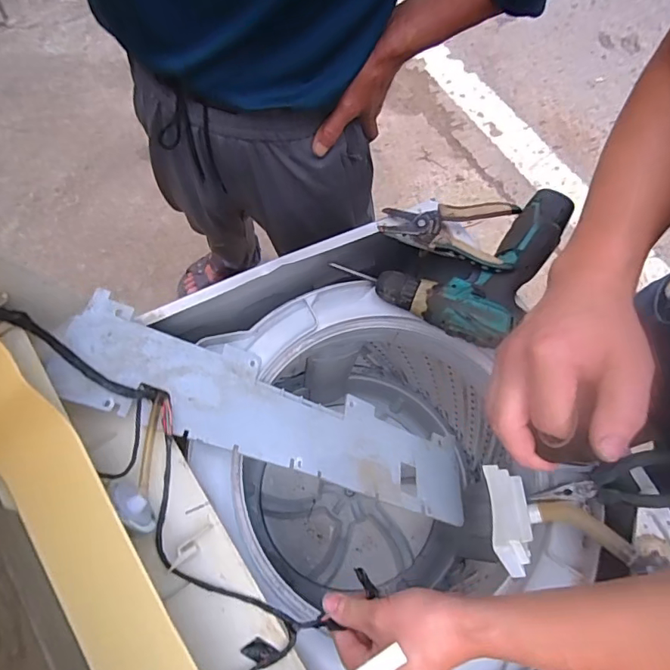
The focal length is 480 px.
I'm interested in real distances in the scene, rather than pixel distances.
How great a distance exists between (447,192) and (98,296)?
137.6cm

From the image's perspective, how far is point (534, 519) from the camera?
1.687 ft

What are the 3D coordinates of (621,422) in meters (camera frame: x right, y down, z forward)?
(0.163, 0.050, 0.274)

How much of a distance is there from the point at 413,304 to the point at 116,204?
4.367ft

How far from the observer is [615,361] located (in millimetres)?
286

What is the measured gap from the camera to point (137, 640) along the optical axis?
0.33 meters

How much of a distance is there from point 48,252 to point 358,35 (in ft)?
4.42

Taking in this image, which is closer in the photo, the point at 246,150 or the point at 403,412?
the point at 246,150

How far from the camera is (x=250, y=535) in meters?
0.51

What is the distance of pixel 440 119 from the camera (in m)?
1.76

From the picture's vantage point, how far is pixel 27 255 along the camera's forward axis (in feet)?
4.73

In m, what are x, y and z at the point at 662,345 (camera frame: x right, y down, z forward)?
(0.328, 0.011, 0.483)

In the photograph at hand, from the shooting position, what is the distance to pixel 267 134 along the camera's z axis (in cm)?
53.0

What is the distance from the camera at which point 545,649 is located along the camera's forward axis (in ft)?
1.10

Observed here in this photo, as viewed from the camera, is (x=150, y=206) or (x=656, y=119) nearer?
(x=656, y=119)

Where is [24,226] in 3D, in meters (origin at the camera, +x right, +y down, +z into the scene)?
(-0.962, -0.336, 1.496)

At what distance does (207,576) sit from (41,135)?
1.77 meters

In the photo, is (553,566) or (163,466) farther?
(553,566)

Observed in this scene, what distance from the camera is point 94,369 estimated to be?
18.14 inches

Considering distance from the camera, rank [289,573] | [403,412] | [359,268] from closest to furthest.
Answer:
1. [359,268]
2. [289,573]
3. [403,412]

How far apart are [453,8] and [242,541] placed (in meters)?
0.56

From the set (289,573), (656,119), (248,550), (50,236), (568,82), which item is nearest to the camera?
(656,119)

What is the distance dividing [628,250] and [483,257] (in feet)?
0.76
